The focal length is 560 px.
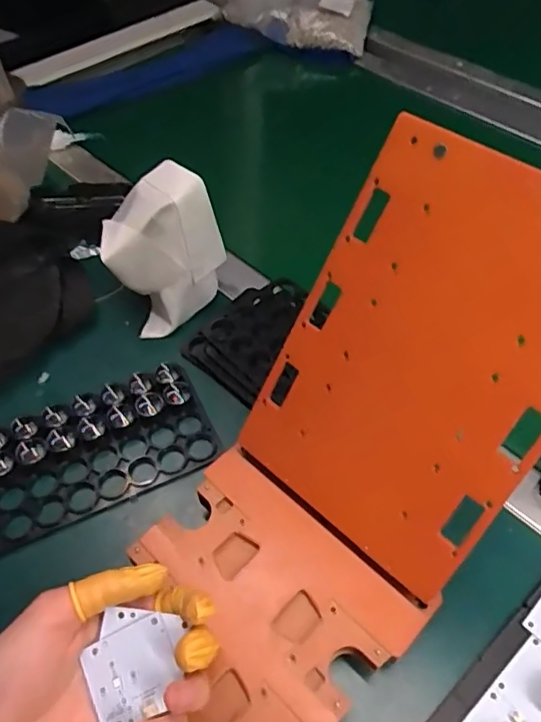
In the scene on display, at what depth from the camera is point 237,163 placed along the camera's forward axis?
104.2cm

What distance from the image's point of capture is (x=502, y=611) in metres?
0.369

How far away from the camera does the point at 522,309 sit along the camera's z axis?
292 mm

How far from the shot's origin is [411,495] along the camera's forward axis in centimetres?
32.9

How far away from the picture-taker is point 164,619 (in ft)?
0.964

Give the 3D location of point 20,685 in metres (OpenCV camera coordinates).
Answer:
(-0.114, 0.148, 0.257)

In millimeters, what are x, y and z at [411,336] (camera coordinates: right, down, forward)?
(82, -14, 325)

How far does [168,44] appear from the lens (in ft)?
2.981

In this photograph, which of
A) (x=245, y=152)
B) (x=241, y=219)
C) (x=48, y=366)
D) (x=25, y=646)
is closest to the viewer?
(x=25, y=646)

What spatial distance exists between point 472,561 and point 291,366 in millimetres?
191

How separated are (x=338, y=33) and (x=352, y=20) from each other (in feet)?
0.211

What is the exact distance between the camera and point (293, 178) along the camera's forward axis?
42.12 inches

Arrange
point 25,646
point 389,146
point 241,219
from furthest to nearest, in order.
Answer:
1. point 241,219
2. point 389,146
3. point 25,646

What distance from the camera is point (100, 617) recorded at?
29.6 cm

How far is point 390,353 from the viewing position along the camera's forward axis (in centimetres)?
33.1

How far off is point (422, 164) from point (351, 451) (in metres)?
0.173

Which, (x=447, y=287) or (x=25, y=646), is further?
(x=447, y=287)

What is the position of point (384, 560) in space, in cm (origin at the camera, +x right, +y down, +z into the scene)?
(6.9, 12.1, 34.0)

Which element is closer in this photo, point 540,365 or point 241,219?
point 540,365

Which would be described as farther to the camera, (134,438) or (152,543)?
(134,438)

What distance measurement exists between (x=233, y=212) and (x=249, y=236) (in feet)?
0.224

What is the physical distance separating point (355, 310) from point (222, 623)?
205 mm

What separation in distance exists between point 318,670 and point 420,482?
0.123 meters
